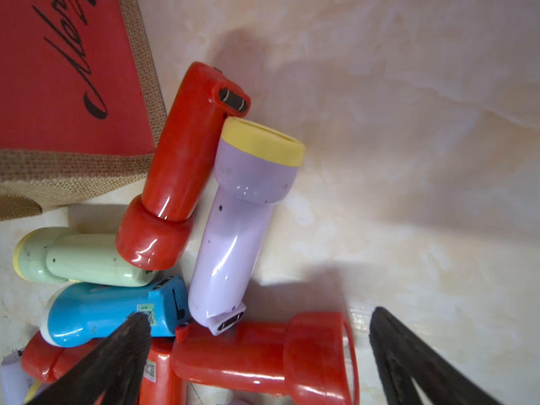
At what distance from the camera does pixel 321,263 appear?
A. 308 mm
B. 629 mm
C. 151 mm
C. 151 mm
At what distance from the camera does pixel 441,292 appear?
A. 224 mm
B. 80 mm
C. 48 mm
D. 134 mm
D. 134 mm
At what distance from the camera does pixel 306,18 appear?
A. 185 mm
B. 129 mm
B. 129 mm
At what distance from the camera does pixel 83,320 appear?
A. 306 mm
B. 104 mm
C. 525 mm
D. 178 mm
D. 178 mm
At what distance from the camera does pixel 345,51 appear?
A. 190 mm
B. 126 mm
B. 126 mm
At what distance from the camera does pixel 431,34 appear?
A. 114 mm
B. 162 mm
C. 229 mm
A. 114 mm
